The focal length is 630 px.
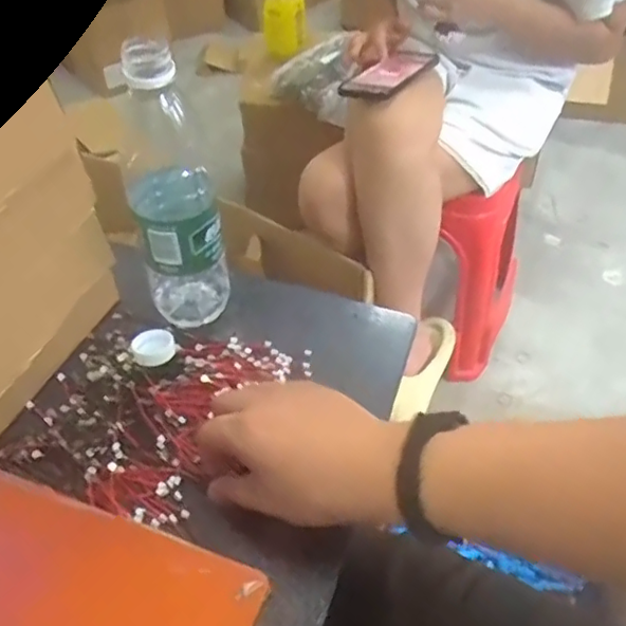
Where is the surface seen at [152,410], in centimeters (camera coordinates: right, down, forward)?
(-11.7, 7.2, 46.1)

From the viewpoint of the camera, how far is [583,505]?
313 mm

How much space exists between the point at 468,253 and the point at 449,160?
0.700 feet

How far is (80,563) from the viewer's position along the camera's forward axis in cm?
28.9

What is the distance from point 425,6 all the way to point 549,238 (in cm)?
81.1

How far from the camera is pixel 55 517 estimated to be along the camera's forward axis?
0.300 m

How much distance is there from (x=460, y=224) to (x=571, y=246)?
58.7 cm

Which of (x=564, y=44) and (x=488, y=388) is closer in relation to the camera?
(x=564, y=44)

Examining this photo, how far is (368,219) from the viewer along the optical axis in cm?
90.2

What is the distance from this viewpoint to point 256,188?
4.809 feet

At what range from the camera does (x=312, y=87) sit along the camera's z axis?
1306 mm

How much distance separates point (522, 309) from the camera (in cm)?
137.9

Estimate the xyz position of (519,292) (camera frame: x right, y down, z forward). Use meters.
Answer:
(0.455, -0.045, 1.387)

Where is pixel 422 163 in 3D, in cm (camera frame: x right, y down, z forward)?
(14.7, -20.0, 84.3)

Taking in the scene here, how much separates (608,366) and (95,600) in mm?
1285

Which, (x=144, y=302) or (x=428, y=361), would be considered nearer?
(x=144, y=302)

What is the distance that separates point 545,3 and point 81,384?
79.6 centimetres

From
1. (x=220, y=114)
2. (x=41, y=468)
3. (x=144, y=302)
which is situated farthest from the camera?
(x=220, y=114)

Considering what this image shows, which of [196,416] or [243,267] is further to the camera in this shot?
[243,267]

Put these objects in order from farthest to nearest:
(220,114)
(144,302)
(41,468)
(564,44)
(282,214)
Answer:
(220,114) > (282,214) > (564,44) > (144,302) > (41,468)

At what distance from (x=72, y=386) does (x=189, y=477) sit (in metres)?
0.124

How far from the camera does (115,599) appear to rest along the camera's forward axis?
0.281 m

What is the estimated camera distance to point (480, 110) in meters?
0.952
